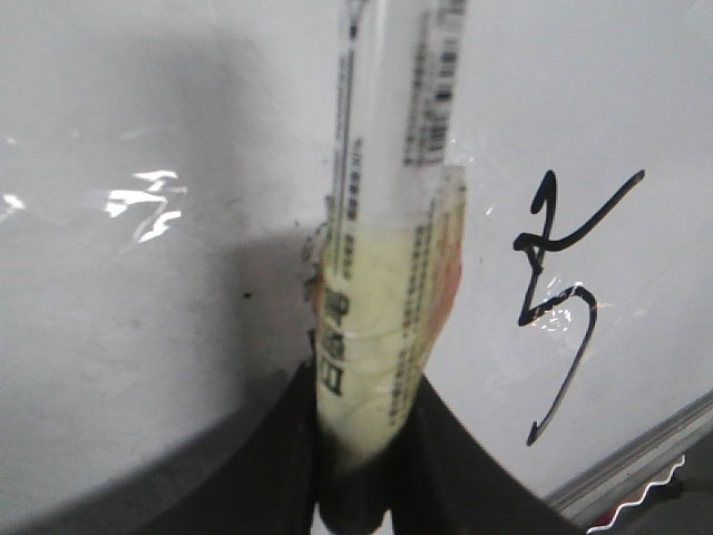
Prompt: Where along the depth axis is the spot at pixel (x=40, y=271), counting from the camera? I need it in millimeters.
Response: 92 millimeters.

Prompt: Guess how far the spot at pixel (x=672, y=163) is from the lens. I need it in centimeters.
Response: 20.1 centimeters.

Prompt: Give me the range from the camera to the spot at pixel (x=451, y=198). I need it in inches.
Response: 5.3 inches.

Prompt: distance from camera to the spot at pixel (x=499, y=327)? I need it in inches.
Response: 6.5 inches.

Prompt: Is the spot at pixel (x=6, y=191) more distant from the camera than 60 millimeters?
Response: Yes.

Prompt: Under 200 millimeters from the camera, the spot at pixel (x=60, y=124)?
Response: Yes.

